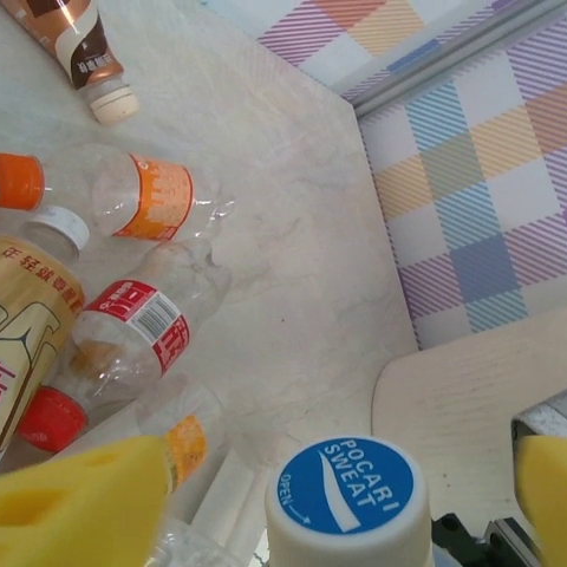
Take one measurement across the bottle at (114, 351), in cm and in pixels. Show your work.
True size ≈ 16.0 cm
Opposite edges: (31, 443), (210, 246)
Size in pixels = √((210 - 31)² + (443 - 246)²) = 266 px
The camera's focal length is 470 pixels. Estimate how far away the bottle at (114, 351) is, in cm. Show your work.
Depth = focal length · true size / size in pixels = 470 · 16.0 / 266 = 28.3 cm
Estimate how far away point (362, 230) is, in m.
0.673
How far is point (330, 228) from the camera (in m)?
0.598
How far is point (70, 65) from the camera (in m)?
0.320
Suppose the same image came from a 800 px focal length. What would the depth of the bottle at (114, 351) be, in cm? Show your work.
Depth = focal length · true size / size in pixels = 800 · 16.0 / 266 = 48.1 cm
